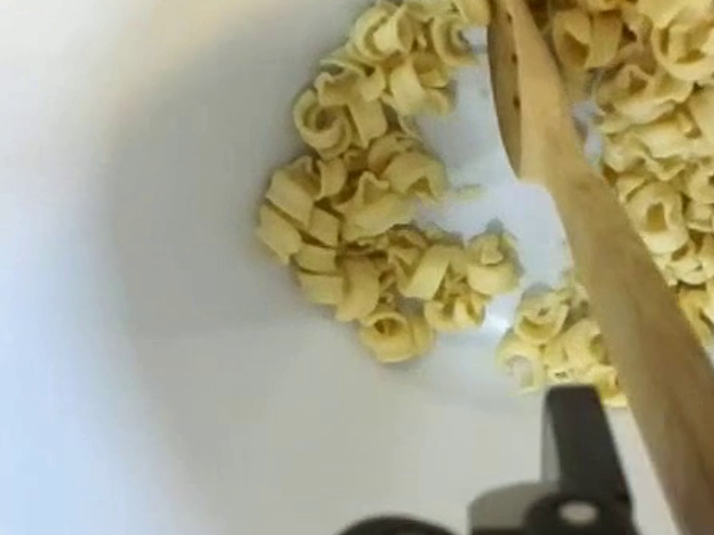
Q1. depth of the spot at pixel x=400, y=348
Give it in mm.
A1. 427 millimetres

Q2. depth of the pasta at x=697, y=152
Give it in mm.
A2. 346 millimetres

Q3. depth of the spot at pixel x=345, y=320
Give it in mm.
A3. 422 millimetres

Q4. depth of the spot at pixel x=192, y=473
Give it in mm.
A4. 384 millimetres

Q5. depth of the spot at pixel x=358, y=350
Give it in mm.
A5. 430 millimetres

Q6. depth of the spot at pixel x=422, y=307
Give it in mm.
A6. 432 millimetres

